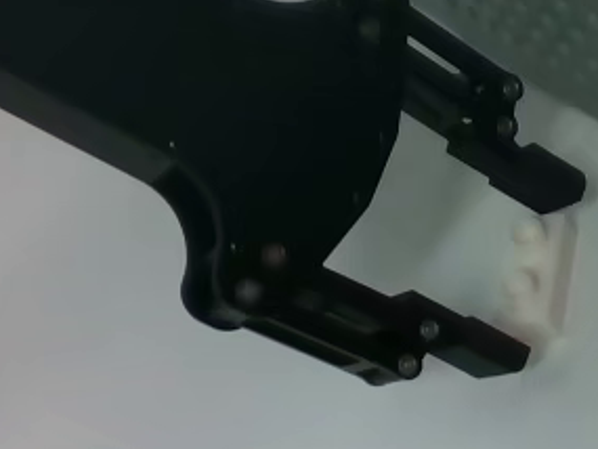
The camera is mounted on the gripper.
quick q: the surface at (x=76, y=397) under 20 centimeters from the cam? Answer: No
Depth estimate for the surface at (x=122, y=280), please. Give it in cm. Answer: About 42.0 centimeters
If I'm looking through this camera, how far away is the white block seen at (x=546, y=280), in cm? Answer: About 32.0 centimeters
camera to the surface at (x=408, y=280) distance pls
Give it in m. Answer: About 0.352 meters
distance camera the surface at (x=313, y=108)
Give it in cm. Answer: About 23.6 centimeters
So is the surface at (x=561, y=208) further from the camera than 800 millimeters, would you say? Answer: No
